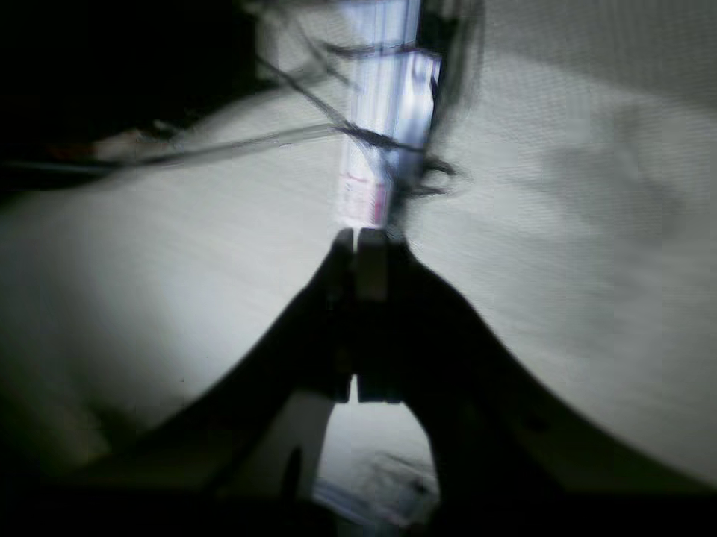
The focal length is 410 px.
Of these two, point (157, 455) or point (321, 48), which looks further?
point (321, 48)

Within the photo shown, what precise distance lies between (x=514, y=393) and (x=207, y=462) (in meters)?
0.044

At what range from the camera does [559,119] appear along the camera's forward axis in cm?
14.2

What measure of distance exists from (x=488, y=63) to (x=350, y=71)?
0.050 metres

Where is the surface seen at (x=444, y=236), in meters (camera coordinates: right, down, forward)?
(0.039, -0.014, 0.183)

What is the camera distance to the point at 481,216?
17.2cm

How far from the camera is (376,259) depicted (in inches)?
3.73

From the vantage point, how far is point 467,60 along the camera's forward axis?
0.468 feet

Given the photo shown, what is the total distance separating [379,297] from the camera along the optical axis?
0.290 ft

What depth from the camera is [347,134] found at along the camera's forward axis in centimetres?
17.0

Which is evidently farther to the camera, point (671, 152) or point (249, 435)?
point (671, 152)

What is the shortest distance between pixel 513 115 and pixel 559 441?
127mm

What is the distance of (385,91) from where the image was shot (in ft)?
0.507

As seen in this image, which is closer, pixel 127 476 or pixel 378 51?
pixel 127 476

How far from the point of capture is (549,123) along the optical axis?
144 millimetres

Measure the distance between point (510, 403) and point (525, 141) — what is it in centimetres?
11.9

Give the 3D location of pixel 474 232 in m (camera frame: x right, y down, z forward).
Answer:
(0.051, -0.016, 0.176)

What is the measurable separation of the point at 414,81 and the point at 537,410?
0.418 feet

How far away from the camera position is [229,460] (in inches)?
1.98

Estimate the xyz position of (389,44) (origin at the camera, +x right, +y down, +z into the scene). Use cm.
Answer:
(1.1, -8.0, 14.6)
